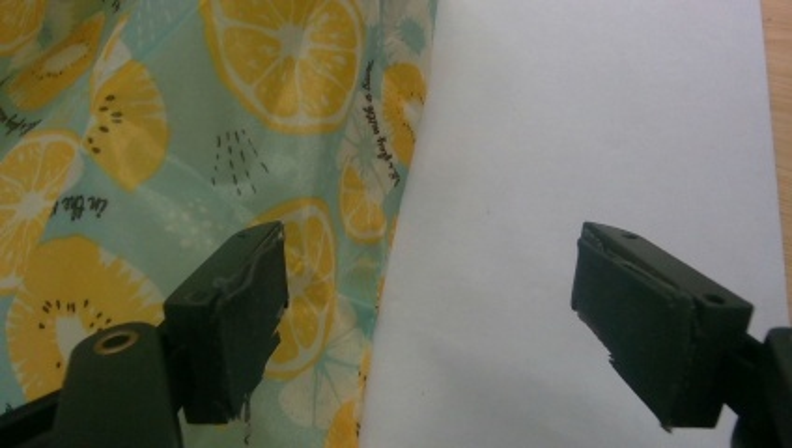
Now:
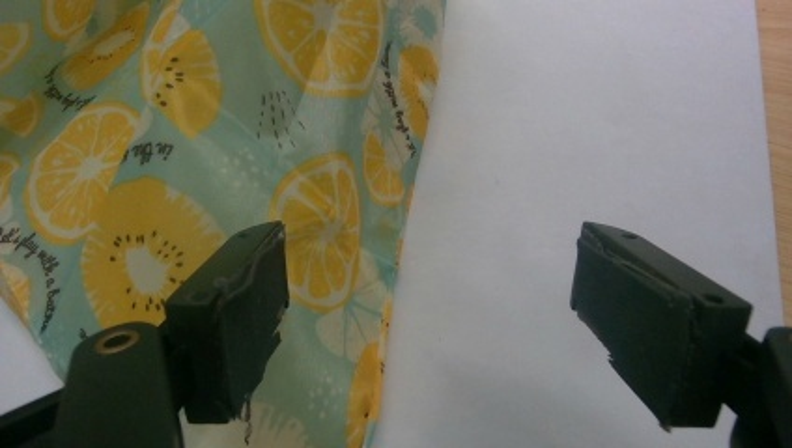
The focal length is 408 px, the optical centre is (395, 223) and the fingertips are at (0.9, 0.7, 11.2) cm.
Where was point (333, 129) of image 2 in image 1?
[302, 170]
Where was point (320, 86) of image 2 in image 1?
[287, 122]
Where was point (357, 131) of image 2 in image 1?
[331, 169]
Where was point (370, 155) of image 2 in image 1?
[348, 190]
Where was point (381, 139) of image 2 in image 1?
[361, 170]
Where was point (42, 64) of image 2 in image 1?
out of view
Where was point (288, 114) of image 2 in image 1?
[249, 156]
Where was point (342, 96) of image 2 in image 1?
[313, 131]
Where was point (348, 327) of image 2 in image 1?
[319, 388]
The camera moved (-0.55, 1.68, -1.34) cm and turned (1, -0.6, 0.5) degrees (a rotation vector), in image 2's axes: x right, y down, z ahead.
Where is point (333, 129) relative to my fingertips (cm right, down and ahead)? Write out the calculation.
Same point in image 1: (302, 170)
Lens distortion: small
Without the rotation = (302, 170) rotated by (-1, 0.6, -0.5) degrees = (306, 178)
Parallax in y = 178 - 129 = 49 px
Pixels from centre = 178 - 223 = -45 px
Depth = (focal length * move down - pixels from centre * move ahead) / parallax = (408 * 1.68 - (-45) * (-1.34)) / 49 = (685.44 - 60.3) / 49 = 625.14 / 49 = 12.8 cm
Right of the camera = (x - centre x) * depth / focal length = (333 - 395) * 12.8 / 408 = -1.9 cm
Down from the camera = (y - centre y) * depth / focal length = (129 - 223) * 12.8 / 408 = -2.9 cm
From the fingertips = (right, down, depth) - fingertips = (-1.9, -2.9, 12.8) - (0.9, 0.7, 11.2) = (-2.8, -3.6, 1.6) cm
Between the fingers? no
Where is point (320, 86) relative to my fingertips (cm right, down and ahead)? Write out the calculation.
Same point in image 1: (287, 122)
Lens distortion: small
Without the rotation = (287, 122) rotated by (-1, 0.6, -0.5) degrees = (291, 131)
Parallax in y = 131 - 86 = 45 px
Pixels from centre = 131 - 223 = -92 px
Depth = (focal length * move down - pixels from centre * move ahead) / parallax = (408 * 1.68 - (-92) * (-1.34)) / 45 = (685.44 - 123.28) / 45 = 562.16 / 45 = 12.5 cm
Right of the camera = (x - centre x) * depth / focal length = (320 - 395) * 12.5 / 408 = -2.3 cm
Down from the camera = (y - centre y) * depth / focal length = (86 - 223) * 12.5 / 408 = -4.2 cm
From the fingertips = (right, down, depth) - fingertips = (-2.3, -4.2, 12.5) - (0.9, 0.7, 11.2) = (-3.2, -4.9, 1.3) cm
Between the fingers? no
